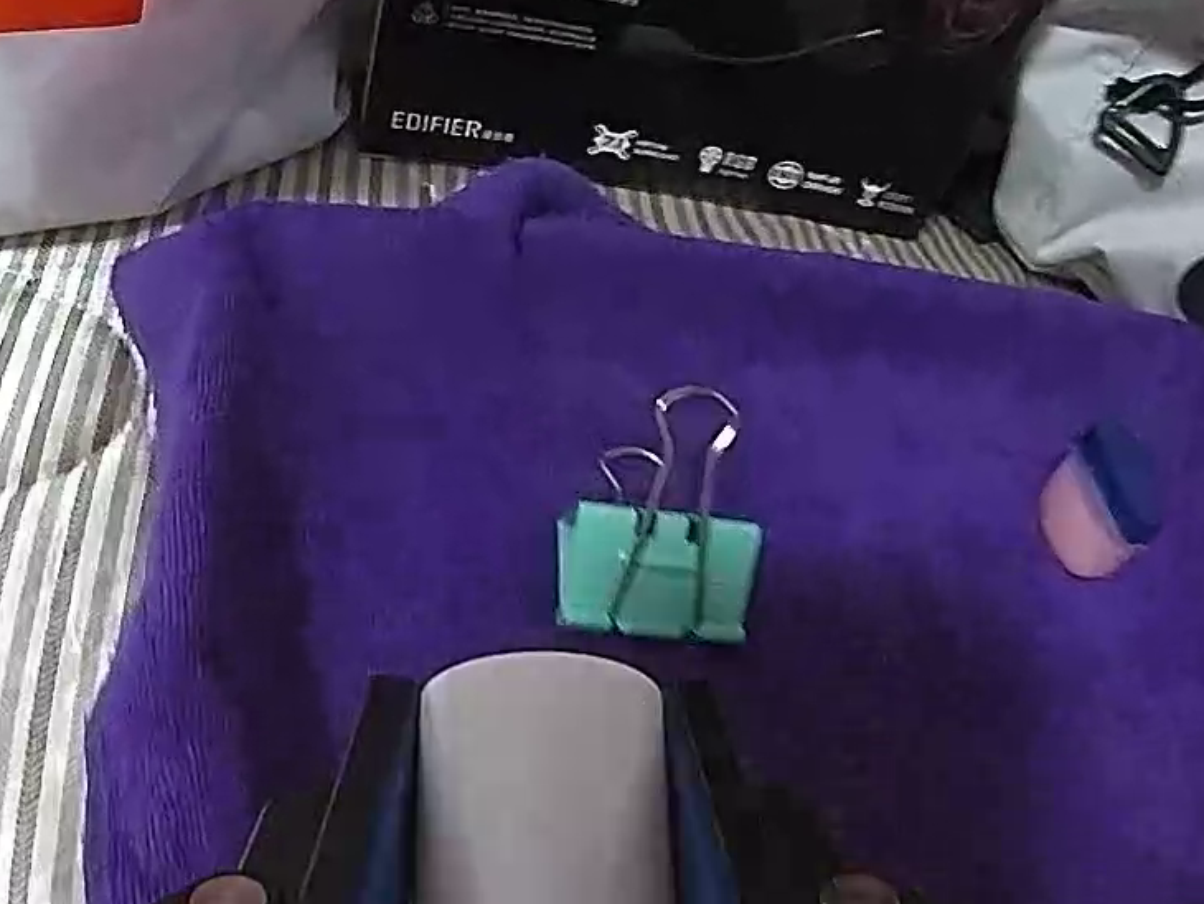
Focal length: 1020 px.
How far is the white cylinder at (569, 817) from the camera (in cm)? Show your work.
Real size ≈ 2.5 cm
Edge pixels: (420, 810), (668, 822)
Apparent size = sqrt((668 - 420)^2 + (822 - 810)^2) = 248 px
Distance from the camera = focal length * real size / apparent size = 1020 * 2.5 / 248 = 10.3 cm
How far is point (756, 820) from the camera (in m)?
0.090
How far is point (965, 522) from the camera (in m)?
0.260
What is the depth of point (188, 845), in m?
0.136
